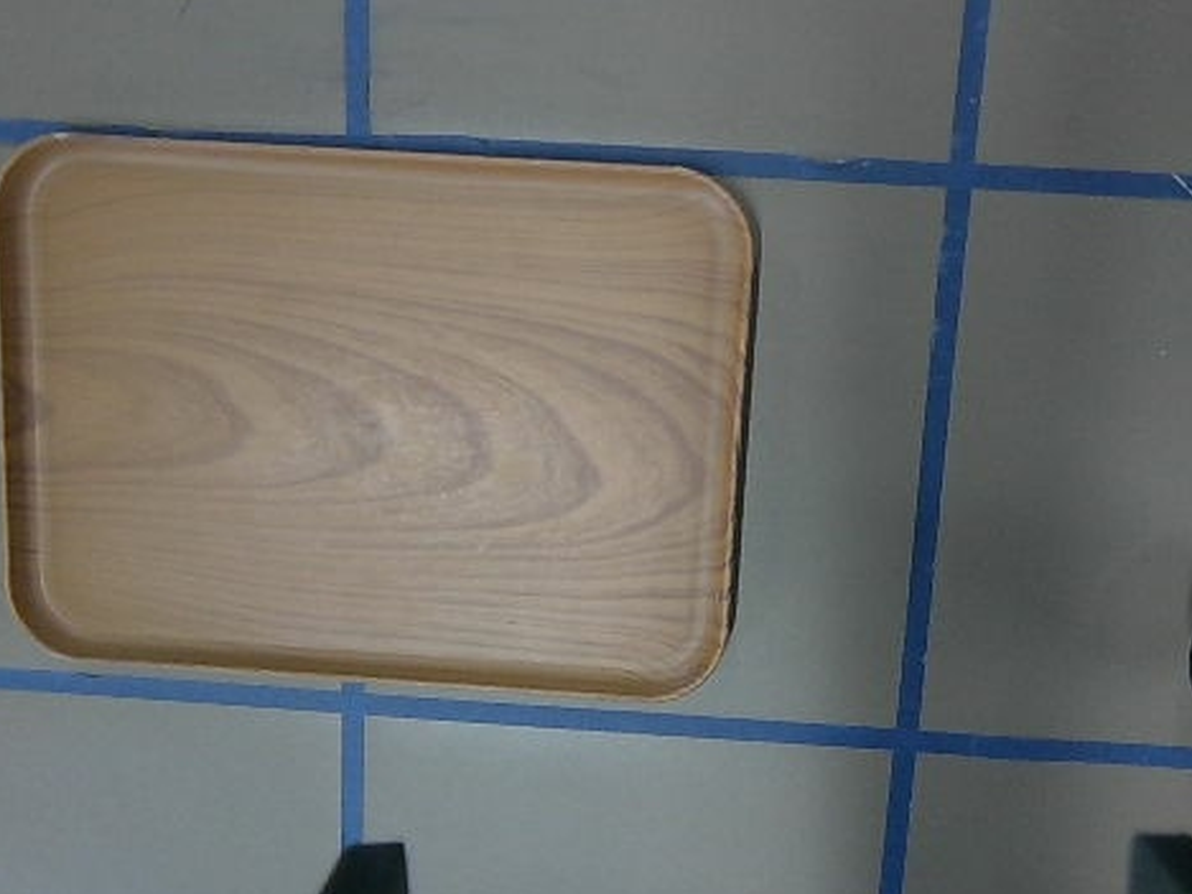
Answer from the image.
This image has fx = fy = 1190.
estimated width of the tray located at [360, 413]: 22.0 centimeters
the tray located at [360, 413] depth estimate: 49.6 centimeters
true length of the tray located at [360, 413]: 30.9 centimeters
